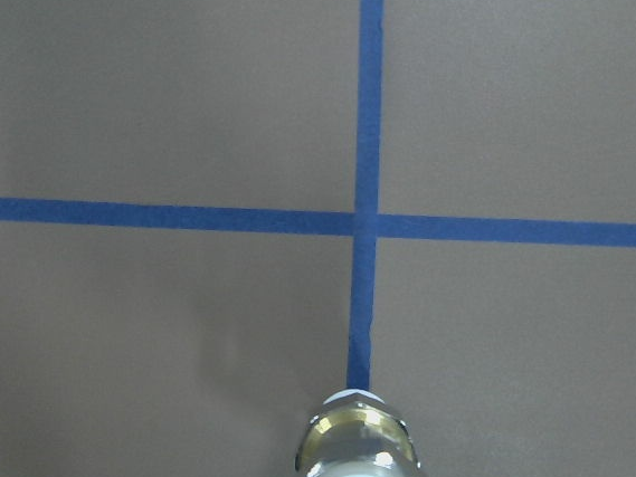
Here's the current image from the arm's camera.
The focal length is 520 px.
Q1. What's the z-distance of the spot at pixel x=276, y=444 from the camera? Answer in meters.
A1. Around 0.227 meters

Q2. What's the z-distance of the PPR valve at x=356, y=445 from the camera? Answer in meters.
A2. Around 0.164 meters

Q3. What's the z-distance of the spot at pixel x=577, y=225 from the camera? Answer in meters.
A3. Around 0.219 meters

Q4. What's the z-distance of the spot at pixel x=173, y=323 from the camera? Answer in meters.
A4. Around 0.226 meters

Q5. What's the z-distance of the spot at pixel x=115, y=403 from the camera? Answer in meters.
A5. Around 0.228 meters

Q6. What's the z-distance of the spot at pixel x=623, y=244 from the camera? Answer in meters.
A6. Around 0.219 meters

